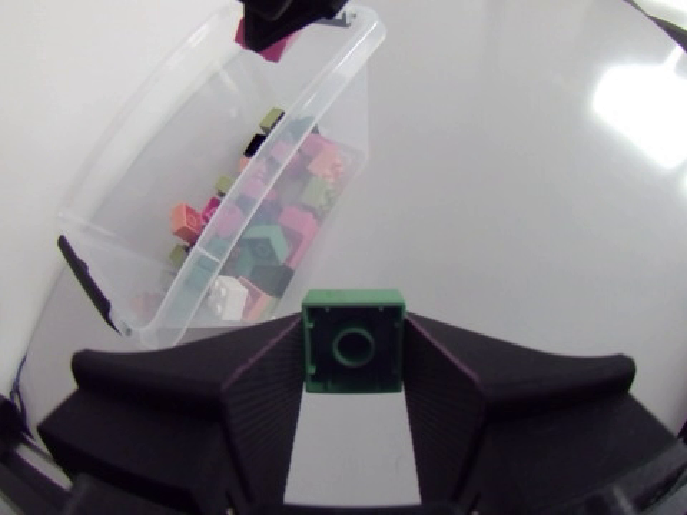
<question>What's the camera depth reading for pixel column 440, row 475 (cm)? Just the number.</question>
<answer>6.0</answer>
<question>Along the viewing direction, how far away is pixel column 219, row 365 (cm)? Just the number.</question>
<answer>5.3</answer>
<question>is the green brick near column 354, row 339 further away than 4.2cm from cam
Write 1 for yes and 0 for no.</question>
<answer>1</answer>
<question>Hey, which is nearer the camera, the thin black strip near column 86, row 279 or the container near column 203, row 162?</question>
<answer>thin black strip</answer>
